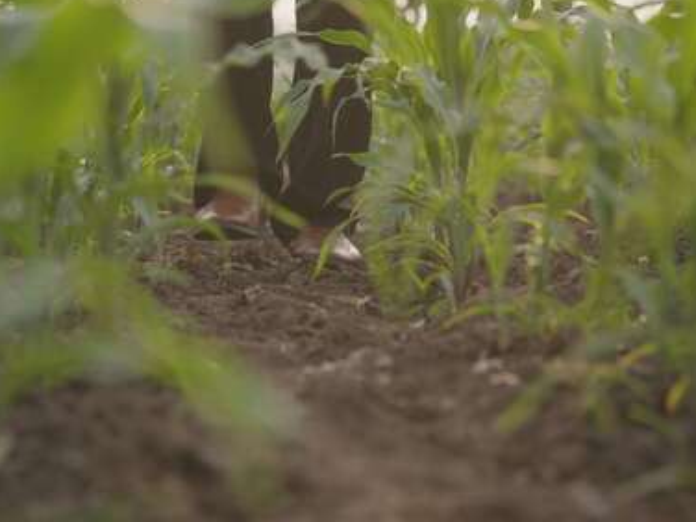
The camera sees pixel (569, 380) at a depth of 2.11 m.
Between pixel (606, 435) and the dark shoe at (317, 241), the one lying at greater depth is the dark shoe at (317, 241).
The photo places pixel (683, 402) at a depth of 2.09 m.
